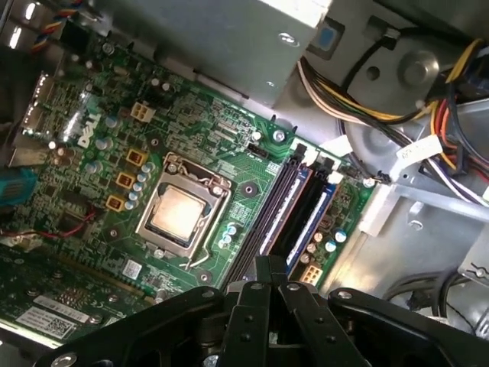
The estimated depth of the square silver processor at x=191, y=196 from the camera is 22 cm.
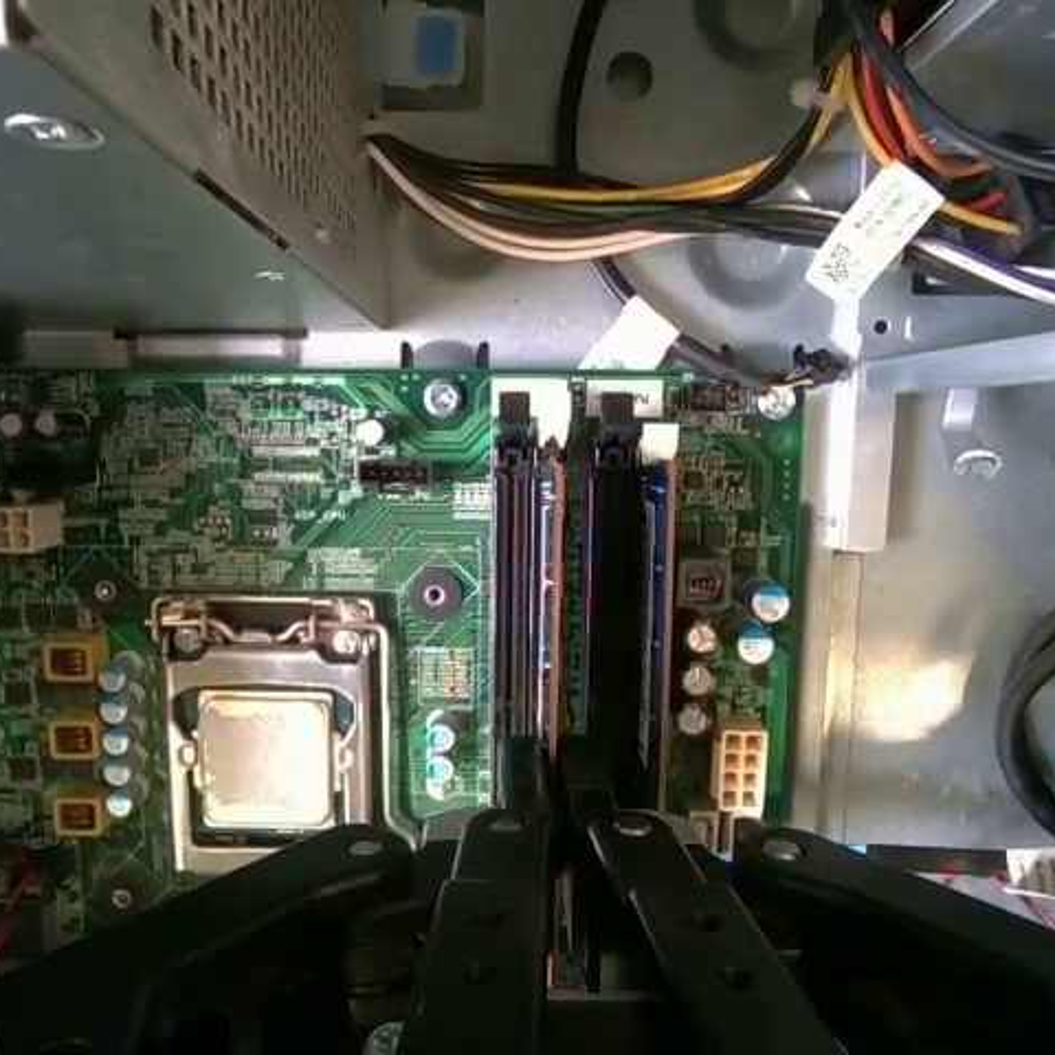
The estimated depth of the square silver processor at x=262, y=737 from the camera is 20 cm.
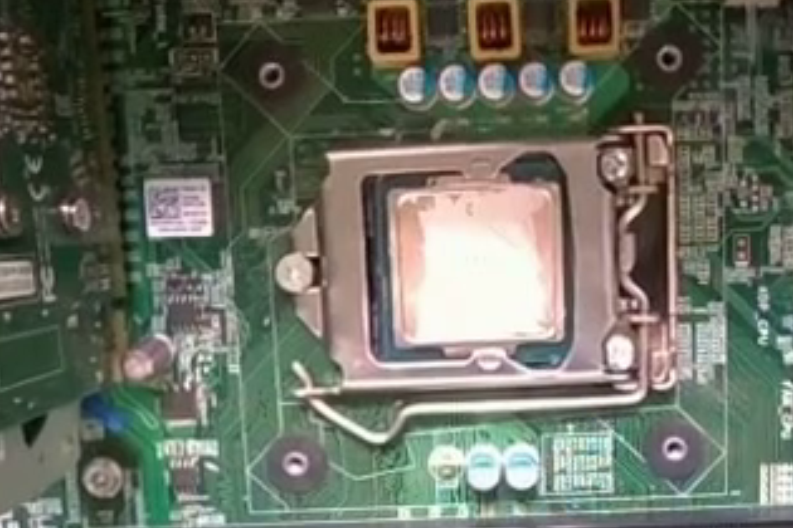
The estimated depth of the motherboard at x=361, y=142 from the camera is 19 cm.
